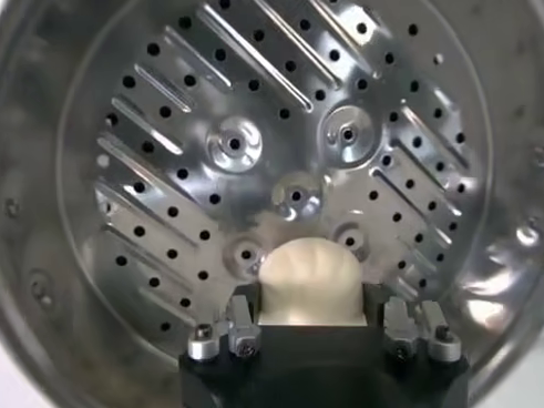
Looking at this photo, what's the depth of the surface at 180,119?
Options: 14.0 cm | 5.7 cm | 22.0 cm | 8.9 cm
22.0 cm
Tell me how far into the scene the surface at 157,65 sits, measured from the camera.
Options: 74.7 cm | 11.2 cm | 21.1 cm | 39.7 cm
21.1 cm
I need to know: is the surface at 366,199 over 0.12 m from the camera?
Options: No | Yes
Yes
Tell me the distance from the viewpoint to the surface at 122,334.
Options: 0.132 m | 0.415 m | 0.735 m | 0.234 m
0.234 m
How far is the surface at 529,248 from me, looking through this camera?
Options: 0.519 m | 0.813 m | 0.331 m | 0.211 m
0.211 m
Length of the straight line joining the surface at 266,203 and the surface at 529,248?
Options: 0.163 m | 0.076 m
0.163 m
